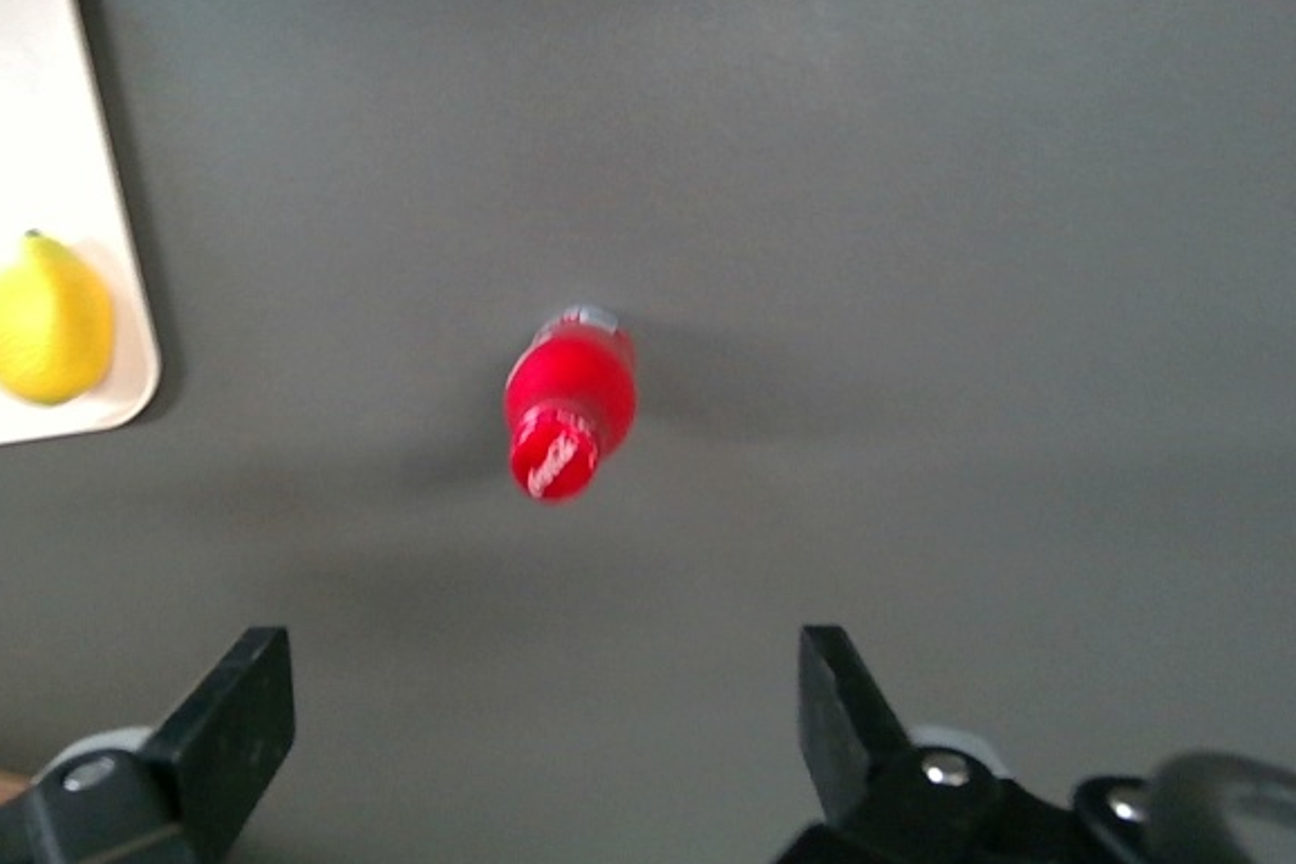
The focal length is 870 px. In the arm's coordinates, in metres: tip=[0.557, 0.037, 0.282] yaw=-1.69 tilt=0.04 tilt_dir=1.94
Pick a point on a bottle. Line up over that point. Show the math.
Bottle: pixel (571, 395)
Going straight down, the gripper lands at: (571, 468)
Gap right in the image ≈ -0.001 m
Gap up in the image ≈ 0.017 m
Image right, in the arm's axes = (cos(yaw), sin(yaw)) = (cos(-1.69), sin(-1.69)) = (-0.119, -0.993)
Image up, in the arm's axes = (-sin(yaw), cos(yaw)) = (0.993, -0.119)
Move = gap right · image right + gap up · image up = -0.001 · (-0.119, -0.993) + 0.017 · (0.993, -0.119) = (0.017, -0.001) m
Target = tip + move = (0.557, 0.037) + (0.017, -0.001) = (0.574, 0.036) m
Length of the move = √(0.017² + (-0.001)²) = 0.017 m
Already lined up (within 0.02 m)? 0.017 < 0.02, so yes
